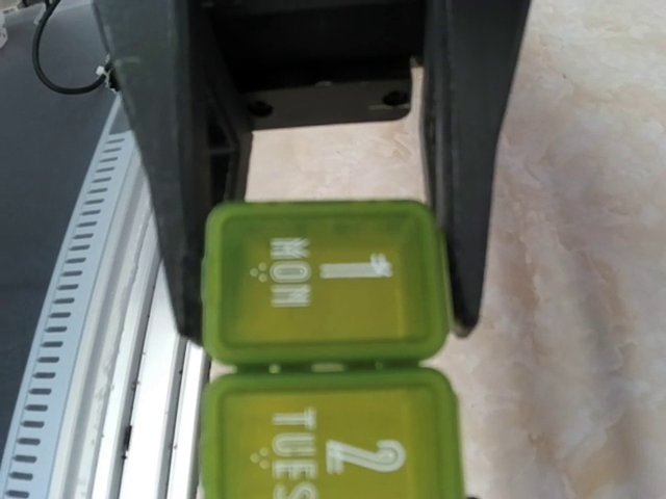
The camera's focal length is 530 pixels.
Input: What is the true 3D distance from point [188, 312] to point [93, 50]?
(1) 95 centimetres
(2) 53 centimetres
(3) 307 centimetres
(4) 171 centimetres
Output: (2)
Input: How much farther off is point [528, 319] than point [650, 466]?
(1) 17 centimetres
(2) 3 centimetres
(3) 10 centimetres
(4) 6 centimetres
Output: (4)
Input: From the camera's point of view, how much farther is point [93, 50] than point [340, 405]?
(1) 208 centimetres
(2) 95 centimetres
(3) 20 centimetres
(4) 44 centimetres
Output: (4)
Input: how far away is point [650, 466] from point [563, 68]
(1) 30 centimetres
(2) 19 centimetres
Output: (1)
Input: Distance of point [563, 68] from the lens?
(1) 39 centimetres
(2) 67 centimetres
Output: (1)
Input: is point [534, 416] closer than 50 centimetres to the camera
(1) No
(2) Yes
Output: (2)
